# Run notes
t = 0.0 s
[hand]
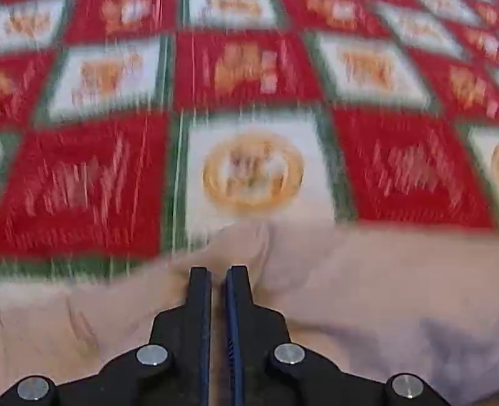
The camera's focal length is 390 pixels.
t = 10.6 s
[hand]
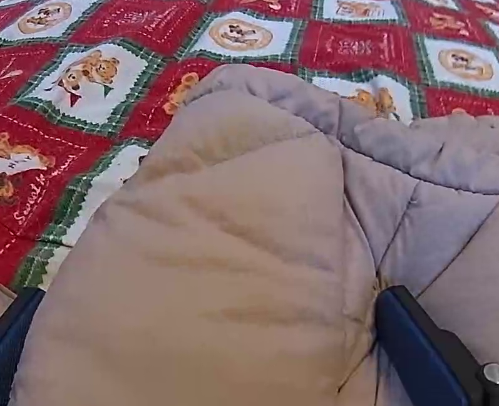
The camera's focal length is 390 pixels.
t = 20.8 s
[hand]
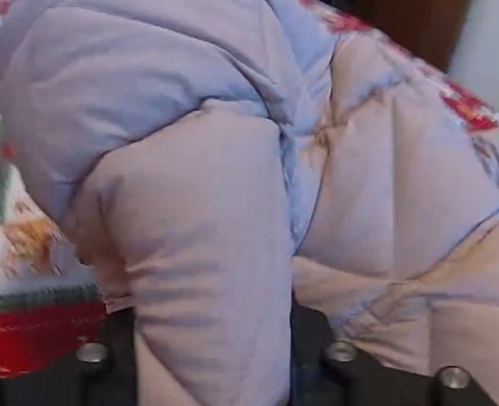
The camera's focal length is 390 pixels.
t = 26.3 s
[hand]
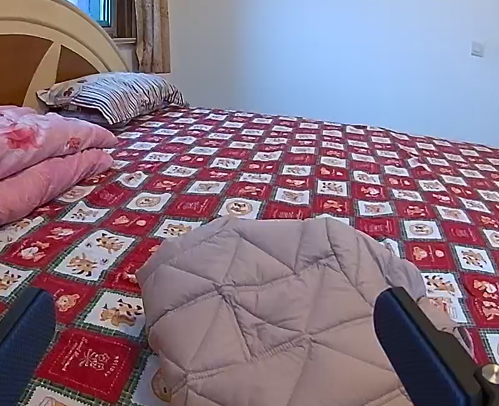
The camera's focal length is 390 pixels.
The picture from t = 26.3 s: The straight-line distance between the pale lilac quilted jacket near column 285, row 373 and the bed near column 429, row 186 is 79.6 centimetres.
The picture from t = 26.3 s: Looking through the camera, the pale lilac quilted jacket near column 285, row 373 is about 25.4 centimetres away.
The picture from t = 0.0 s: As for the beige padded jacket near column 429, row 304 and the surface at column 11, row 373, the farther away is the beige padded jacket near column 429, row 304.
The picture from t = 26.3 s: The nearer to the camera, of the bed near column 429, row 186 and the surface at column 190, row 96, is the bed near column 429, row 186.
